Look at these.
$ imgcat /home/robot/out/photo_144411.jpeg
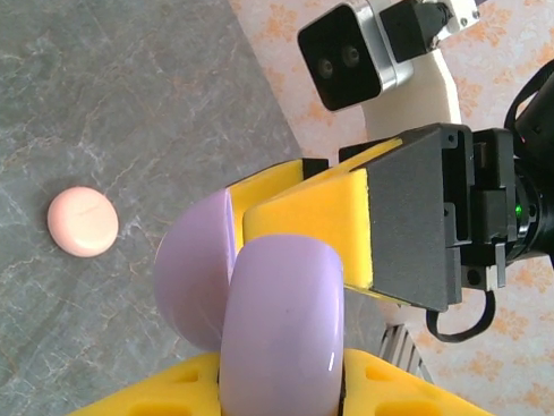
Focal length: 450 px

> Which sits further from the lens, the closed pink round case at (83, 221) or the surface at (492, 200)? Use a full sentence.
Comparing the closed pink round case at (83, 221) and the surface at (492, 200), the more distant object is the closed pink round case at (83, 221).
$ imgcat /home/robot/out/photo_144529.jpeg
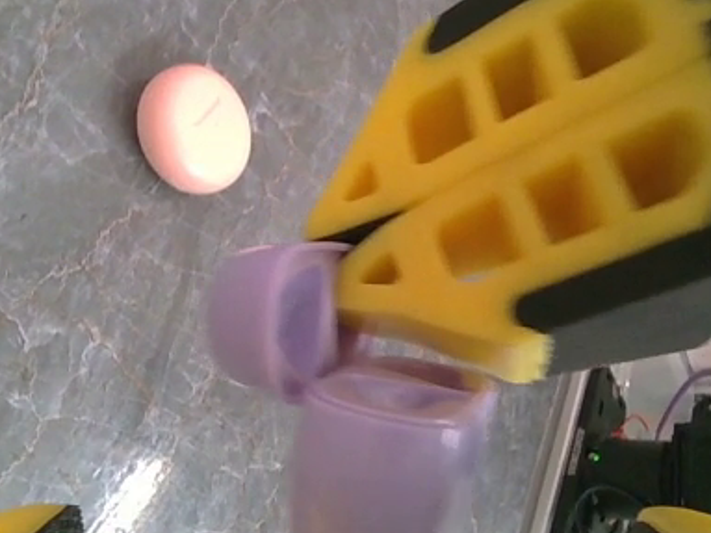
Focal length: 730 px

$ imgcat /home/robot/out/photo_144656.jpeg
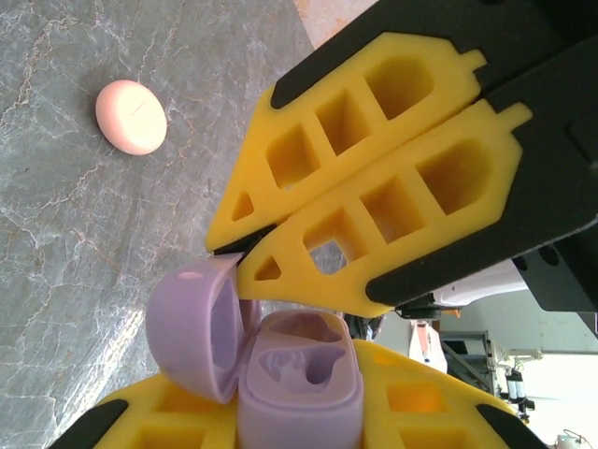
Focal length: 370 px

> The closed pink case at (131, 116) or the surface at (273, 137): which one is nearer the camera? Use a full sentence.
The nearer to the camera, of the closed pink case at (131, 116) and the surface at (273, 137), is the surface at (273, 137).
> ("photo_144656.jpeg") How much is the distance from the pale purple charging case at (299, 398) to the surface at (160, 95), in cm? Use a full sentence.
The actual distance between the pale purple charging case at (299, 398) and the surface at (160, 95) is close to 28.8 cm.
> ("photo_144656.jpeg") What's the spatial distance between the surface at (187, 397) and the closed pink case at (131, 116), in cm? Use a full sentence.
Measured in 3D, the distance from the surface at (187, 397) to the closed pink case at (131, 116) is 21.7 cm.
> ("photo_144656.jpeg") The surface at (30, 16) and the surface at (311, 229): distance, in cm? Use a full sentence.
Taking depth into account, the surface at (30, 16) and the surface at (311, 229) are 24.2 cm apart.
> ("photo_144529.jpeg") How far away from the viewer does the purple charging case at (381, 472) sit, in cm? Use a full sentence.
The camera sees the purple charging case at (381, 472) at a depth of 8.0 cm.
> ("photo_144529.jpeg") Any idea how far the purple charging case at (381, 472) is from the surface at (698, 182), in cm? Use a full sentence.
The segment joining the purple charging case at (381, 472) and the surface at (698, 182) has a length of 4.9 cm.
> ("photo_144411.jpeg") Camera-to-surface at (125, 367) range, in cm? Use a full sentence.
Looking through the camera, the surface at (125, 367) is about 31.1 cm away.
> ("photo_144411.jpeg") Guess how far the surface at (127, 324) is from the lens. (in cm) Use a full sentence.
The surface at (127, 324) is at a depth of 32.4 cm.
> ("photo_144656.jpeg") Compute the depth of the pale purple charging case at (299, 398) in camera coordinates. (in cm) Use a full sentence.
Measured from the camera, the pale purple charging case at (299, 398) is 5.3 cm away.
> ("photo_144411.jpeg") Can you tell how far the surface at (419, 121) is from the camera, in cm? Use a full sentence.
Seen from the camera, the surface at (419, 121) lies at a depth of 19.8 cm.
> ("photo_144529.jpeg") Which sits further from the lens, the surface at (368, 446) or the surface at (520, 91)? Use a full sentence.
Checking the surface at (520, 91) against the surface at (368, 446), the farther from the camera turns out to be the surface at (520, 91).
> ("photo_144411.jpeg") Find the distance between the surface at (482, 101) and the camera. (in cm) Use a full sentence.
Measured from the camera, the surface at (482, 101) is 59.7 cm away.
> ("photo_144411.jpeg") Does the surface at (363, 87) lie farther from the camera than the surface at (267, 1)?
no
